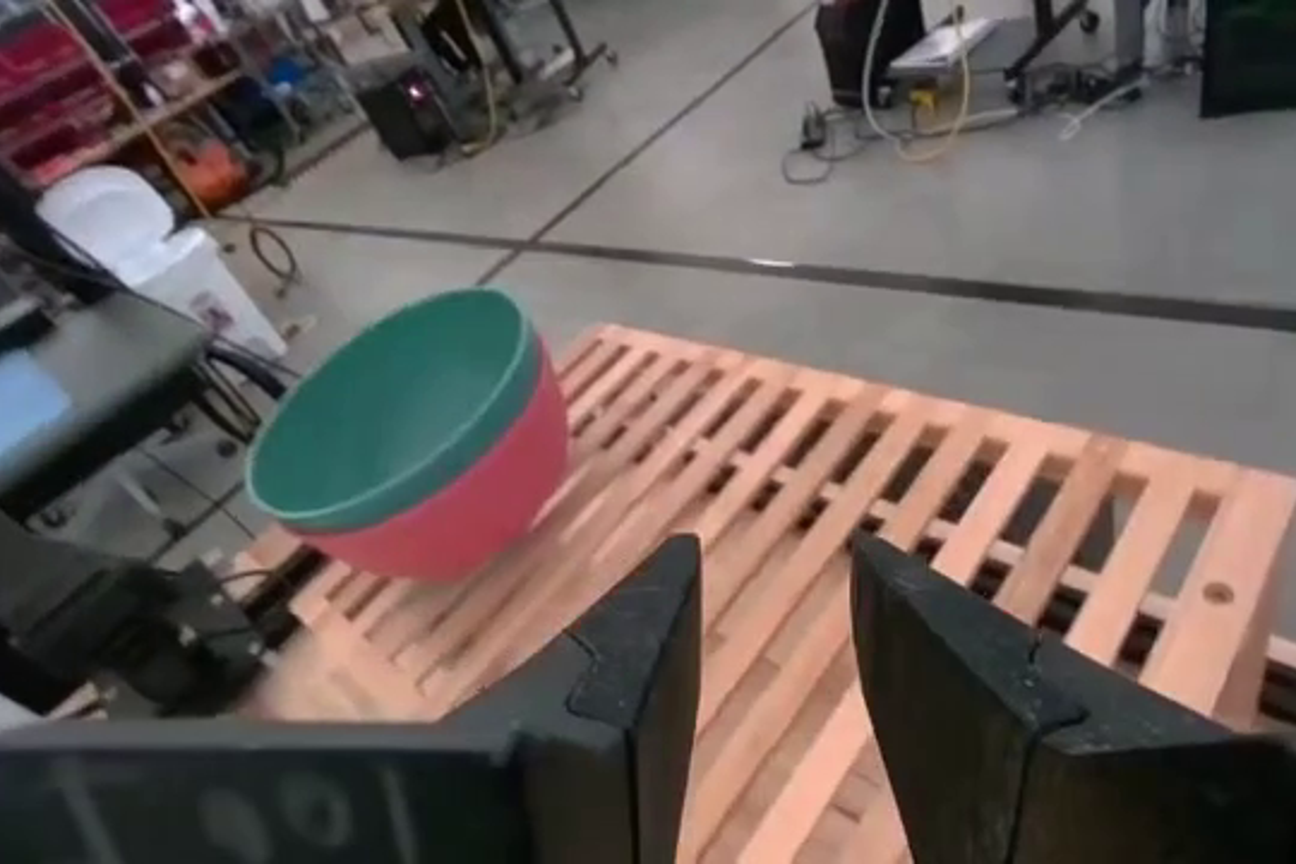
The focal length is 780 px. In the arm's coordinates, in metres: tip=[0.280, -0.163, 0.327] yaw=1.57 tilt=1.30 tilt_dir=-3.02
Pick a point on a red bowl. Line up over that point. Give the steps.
Red bowl: pixel (442, 538)
Going straight down, the gripper lands: below the picture
Error right in the picture ≈ -0.177 m
Error up in the picture ≈ 0.163 m
Picture right, in the arm's axes = (cos(yaw), sin(yaw)) = (cos(1.57), sin(1.57)) = (0.001, 1.000)
Picture up, in the arm's axes = (-sin(yaw), cos(yaw)) = (-1.000, 0.001)
Move = error right · picture right + error up · picture up = -0.177 · (0.001, 1.000) + 0.163 · (-1.000, 0.001) = (-0.163, -0.177) m
Goal = tip + move = (0.280, -0.163) + (-0.163, -0.177) = (0.117, -0.340) m
Distance to move = √((-0.163)² + (-0.177)²) = 0.241 m
Already lined up (within 0.02 m)? 0.241 ≥ 0.02, so no
